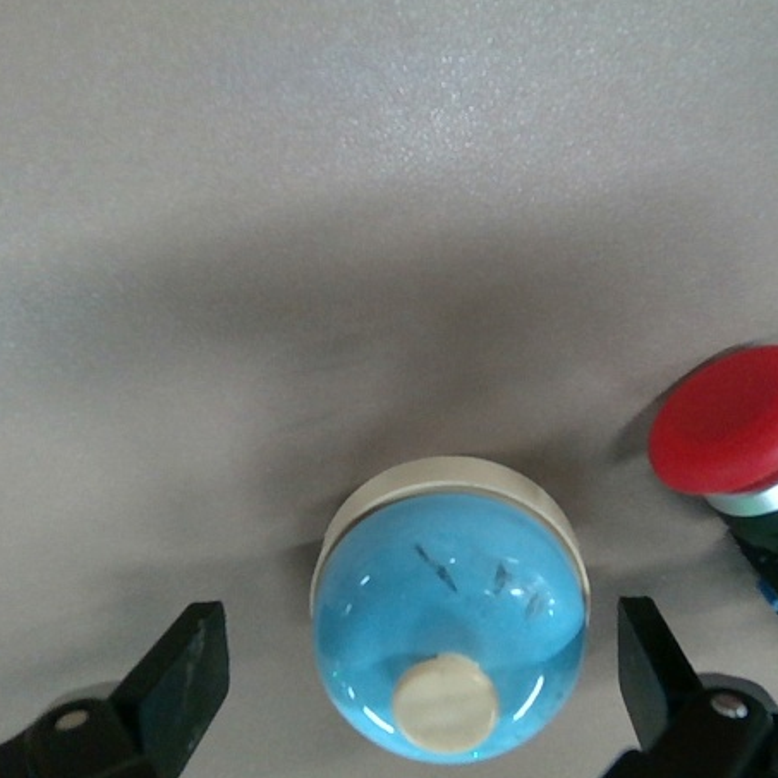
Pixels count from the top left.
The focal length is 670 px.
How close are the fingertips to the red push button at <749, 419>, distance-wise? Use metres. 0.092 metres
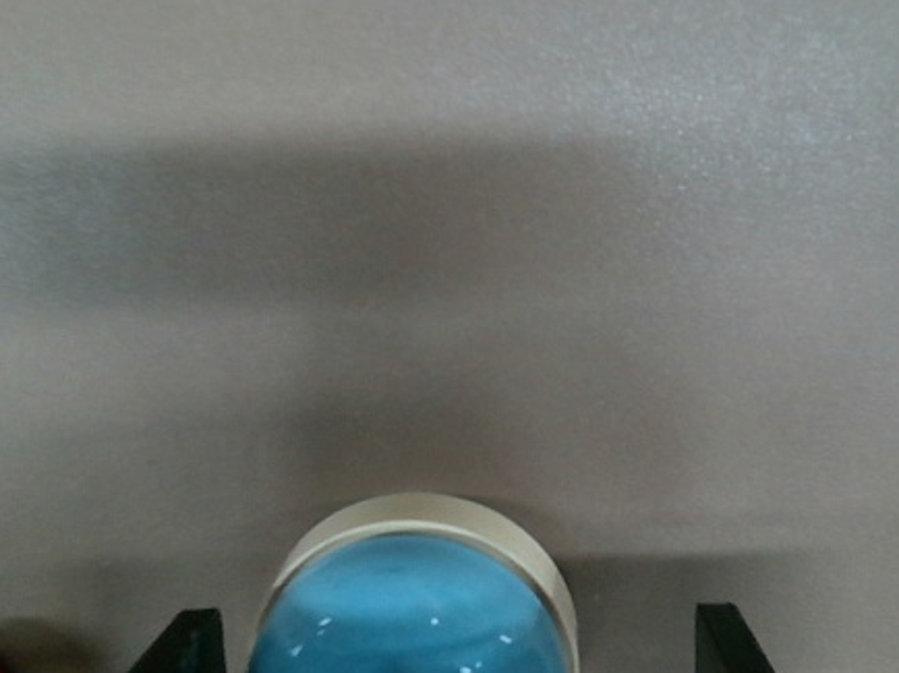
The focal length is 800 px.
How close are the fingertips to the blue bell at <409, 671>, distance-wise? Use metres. 0.038 metres
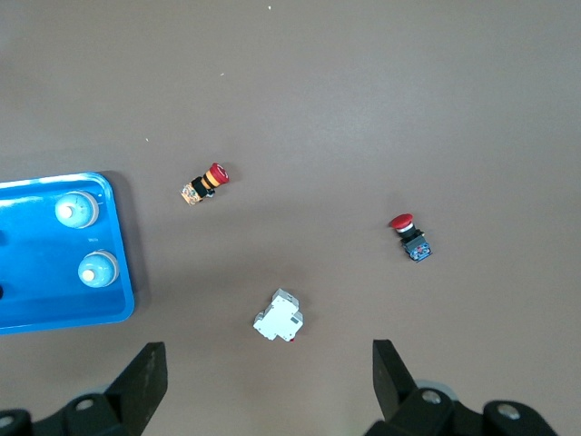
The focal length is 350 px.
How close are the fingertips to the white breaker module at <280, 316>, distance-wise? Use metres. 0.448 metres
